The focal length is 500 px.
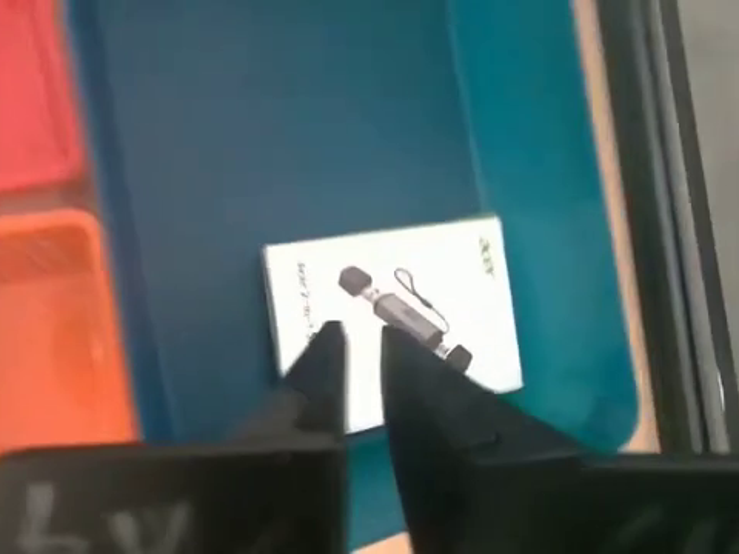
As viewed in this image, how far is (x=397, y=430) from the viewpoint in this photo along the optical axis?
9.2cm

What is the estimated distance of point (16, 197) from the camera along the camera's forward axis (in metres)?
0.180

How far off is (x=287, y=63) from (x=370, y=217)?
0.081 meters

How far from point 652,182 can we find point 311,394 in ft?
0.951

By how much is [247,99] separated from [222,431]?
147 mm

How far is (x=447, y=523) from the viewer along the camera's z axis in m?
0.072

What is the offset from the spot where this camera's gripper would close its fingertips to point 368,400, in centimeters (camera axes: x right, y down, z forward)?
(0.0, 3.6, 11.1)

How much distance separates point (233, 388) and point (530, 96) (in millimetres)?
186

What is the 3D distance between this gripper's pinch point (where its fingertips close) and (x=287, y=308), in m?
0.103

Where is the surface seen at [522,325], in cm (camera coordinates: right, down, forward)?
(7.6, 2.4, 26.0)

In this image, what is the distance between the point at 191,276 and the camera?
206mm

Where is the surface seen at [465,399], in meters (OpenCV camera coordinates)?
(0.014, 0.018, 0.075)

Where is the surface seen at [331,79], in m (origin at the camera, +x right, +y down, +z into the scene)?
(-0.018, -0.094, 0.236)

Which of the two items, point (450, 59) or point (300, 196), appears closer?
point (300, 196)

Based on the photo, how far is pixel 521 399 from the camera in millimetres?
248

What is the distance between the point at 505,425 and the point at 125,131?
7.52 inches

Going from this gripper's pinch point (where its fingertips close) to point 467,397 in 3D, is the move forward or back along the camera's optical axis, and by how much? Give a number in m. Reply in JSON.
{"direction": "back", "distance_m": 0.034}

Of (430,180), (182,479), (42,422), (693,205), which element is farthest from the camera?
(693,205)

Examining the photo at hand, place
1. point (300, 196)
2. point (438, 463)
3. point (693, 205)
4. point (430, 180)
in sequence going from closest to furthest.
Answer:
point (438, 463) → point (300, 196) → point (430, 180) → point (693, 205)

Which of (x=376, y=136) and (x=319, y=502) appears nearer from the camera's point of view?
(x=319, y=502)

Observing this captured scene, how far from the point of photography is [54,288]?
183mm

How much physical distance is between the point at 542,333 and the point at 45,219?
0.715 ft

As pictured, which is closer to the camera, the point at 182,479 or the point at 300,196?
the point at 182,479

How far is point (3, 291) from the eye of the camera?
0.176m

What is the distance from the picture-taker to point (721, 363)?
32.2cm

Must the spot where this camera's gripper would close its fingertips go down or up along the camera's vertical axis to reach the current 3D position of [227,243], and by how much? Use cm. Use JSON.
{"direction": "up", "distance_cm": 3.3}

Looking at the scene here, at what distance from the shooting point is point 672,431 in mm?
303
